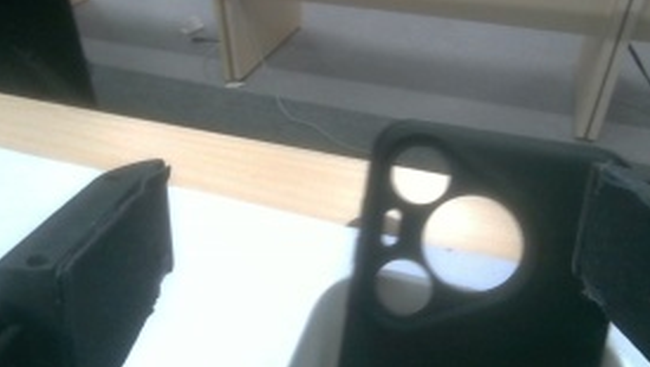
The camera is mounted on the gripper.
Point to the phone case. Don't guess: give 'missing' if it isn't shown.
<469, 353>

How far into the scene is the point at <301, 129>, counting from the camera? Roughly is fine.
About 1590 millimeters from the camera.

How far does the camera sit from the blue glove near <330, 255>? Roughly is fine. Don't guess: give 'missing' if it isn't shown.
missing

